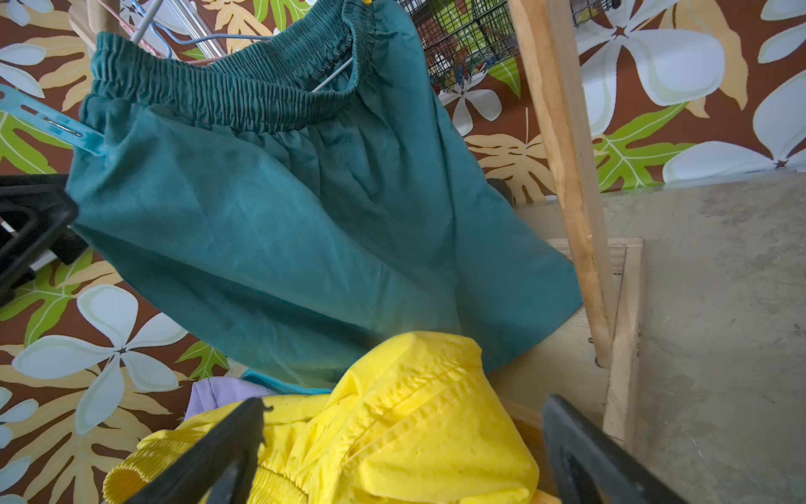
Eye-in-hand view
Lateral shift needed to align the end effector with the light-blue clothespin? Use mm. 198 millimeters to the left.
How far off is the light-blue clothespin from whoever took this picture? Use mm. 169 millimeters.
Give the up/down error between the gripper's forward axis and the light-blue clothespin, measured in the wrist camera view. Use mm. 69 millimeters up.
